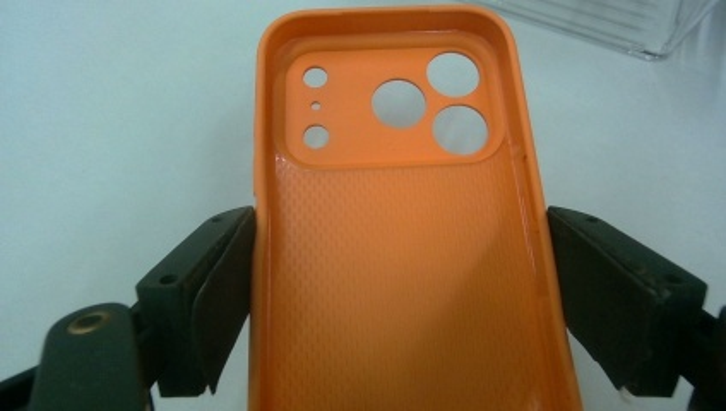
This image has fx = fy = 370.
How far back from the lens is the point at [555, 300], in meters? 0.084 m.
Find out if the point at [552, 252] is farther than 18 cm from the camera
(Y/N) N.
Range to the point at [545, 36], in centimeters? 18.3 cm.
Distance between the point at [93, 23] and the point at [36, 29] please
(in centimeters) 2.8 cm.
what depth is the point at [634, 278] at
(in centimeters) 6.2 cm.
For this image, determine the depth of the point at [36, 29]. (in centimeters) 19.4 cm.
